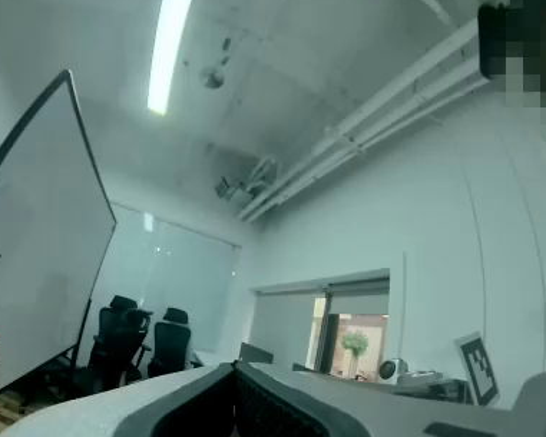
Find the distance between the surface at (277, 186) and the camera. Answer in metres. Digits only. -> 2.73
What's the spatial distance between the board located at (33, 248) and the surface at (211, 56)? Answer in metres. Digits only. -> 2.44
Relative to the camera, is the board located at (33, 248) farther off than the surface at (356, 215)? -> no
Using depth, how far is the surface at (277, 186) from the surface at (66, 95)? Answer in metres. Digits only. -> 2.41
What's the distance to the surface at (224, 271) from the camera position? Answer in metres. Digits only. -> 3.12
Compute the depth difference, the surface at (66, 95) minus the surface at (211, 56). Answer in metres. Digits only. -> -1.64
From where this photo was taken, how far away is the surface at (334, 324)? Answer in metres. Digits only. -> 1.93
